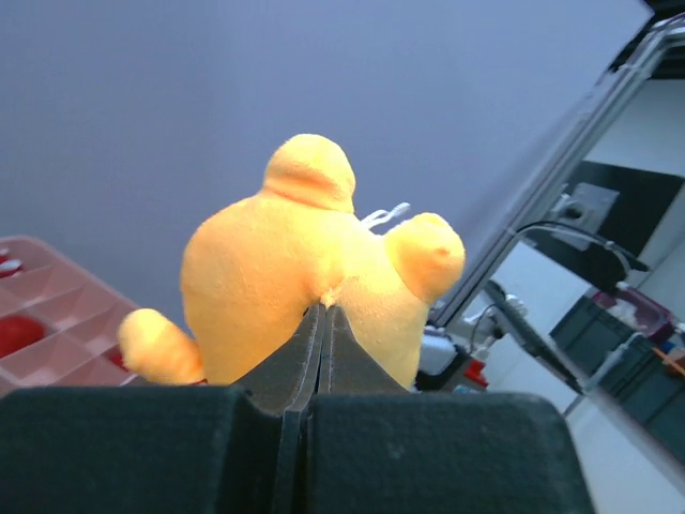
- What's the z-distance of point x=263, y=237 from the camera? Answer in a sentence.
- Point x=263, y=237 is at a depth of 15.5 centimeters.
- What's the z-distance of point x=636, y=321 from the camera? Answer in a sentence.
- Point x=636, y=321 is at a depth of 250.3 centimeters.
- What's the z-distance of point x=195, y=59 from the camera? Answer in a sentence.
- Point x=195, y=59 is at a depth of 65.8 centimeters.
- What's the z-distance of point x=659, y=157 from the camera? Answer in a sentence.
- Point x=659, y=157 is at a depth of 292.6 centimeters.
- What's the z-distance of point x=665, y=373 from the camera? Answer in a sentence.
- Point x=665, y=373 is at a depth of 216.4 centimeters.
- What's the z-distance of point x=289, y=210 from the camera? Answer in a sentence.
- Point x=289, y=210 is at a depth of 15.8 centimeters.
